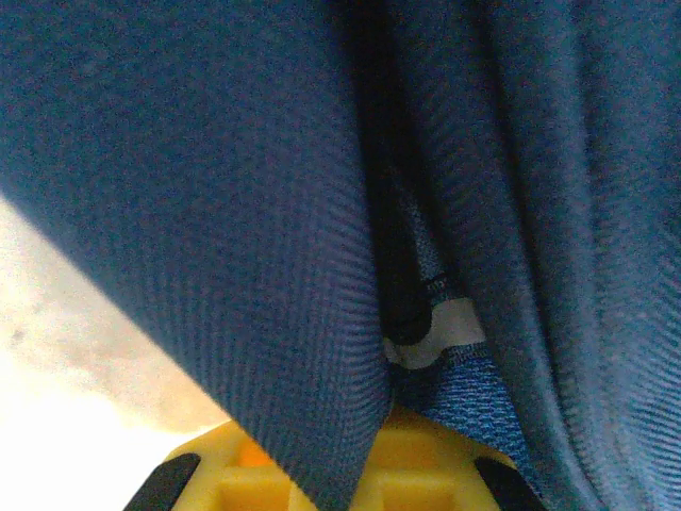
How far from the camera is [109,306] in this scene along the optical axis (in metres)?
0.072

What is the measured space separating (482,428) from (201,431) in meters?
0.060

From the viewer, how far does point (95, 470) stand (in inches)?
3.31

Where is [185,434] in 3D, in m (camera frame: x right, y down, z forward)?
(-0.032, 0.038, 0.091)

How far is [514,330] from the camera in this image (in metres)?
0.065

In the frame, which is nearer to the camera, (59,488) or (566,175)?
(566,175)

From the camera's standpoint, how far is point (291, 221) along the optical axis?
4.8cm

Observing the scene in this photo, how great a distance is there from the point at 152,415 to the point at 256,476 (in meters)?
0.038

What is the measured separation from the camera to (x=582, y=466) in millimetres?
74

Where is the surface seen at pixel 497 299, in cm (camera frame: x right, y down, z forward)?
(2.5, 0.6, 6.4)

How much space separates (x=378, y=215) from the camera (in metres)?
0.069

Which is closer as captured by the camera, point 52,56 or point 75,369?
point 52,56

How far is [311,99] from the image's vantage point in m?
0.048

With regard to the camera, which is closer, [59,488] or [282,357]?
[282,357]

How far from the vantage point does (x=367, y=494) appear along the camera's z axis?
0.179 ft

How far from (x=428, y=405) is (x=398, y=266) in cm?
3.0

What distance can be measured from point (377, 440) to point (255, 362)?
32mm
